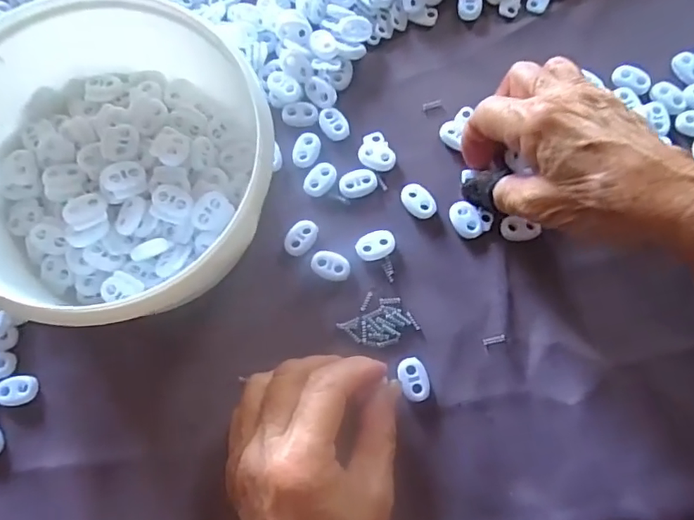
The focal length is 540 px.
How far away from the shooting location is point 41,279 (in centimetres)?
29.2

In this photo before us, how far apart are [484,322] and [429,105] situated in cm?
14.0

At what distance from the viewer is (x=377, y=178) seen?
1.058 ft

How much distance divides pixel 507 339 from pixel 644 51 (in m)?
0.20

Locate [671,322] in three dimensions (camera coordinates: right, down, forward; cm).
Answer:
(17.2, 3.3, 29.0)

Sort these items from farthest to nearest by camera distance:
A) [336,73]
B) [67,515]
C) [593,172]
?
1. [336,73]
2. [67,515]
3. [593,172]

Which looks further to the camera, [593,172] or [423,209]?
[423,209]

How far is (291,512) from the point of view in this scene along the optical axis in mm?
219

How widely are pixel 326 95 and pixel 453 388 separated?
0.612 feet

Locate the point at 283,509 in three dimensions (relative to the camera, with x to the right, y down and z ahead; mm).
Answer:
(-26, 103, 220)

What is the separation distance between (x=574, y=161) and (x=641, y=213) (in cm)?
3.5

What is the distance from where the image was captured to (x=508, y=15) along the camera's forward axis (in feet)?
1.16

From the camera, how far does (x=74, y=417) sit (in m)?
0.29

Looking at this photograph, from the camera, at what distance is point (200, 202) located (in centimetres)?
28.3

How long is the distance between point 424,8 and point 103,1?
0.641ft

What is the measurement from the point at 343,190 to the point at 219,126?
81 mm

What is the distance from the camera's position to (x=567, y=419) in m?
0.28

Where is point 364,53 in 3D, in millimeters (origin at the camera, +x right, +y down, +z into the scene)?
(11, -131, 342)

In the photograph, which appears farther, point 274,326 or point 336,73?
point 336,73

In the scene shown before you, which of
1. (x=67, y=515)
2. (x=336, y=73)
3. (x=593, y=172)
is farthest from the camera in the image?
(x=336, y=73)

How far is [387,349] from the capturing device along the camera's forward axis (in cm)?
29.6

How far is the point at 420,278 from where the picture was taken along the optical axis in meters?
0.31
